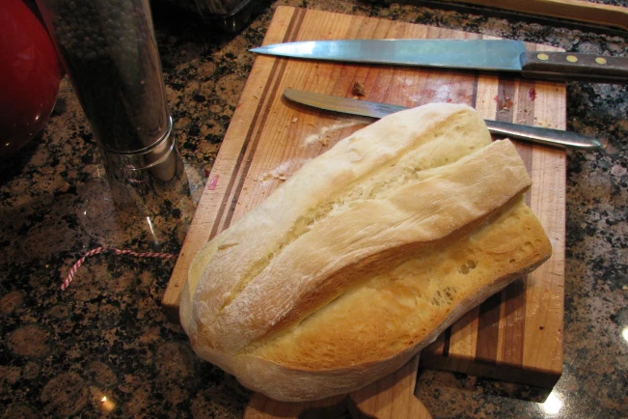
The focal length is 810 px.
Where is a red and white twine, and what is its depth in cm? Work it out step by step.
Location: (115, 251)
Edges: (69, 268), (174, 254)
Size in pixels = √((174 - 69)² + (268 - 254)²) = 106 px
Actual size ≈ 7.4 cm
Distance from the camera = focal length · actual size / size in pixels = 810 · 7.4 / 106 = 56.5 cm
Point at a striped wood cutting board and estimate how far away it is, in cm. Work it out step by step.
Location: (311, 134)
Edges: (253, 70), (562, 302)
Size in pixels = √((562 - 253)² + (302 - 70)²) = 386 px
Actual size ≈ 28.5 cm
Distance from the camera = focal length · actual size / size in pixels = 810 · 28.5 / 386 = 59.8 cm
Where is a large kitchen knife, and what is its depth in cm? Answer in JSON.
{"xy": [482, 57], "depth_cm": 63.9}
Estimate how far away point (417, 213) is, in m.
0.494
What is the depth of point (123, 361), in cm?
53.4
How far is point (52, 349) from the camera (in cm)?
53.5
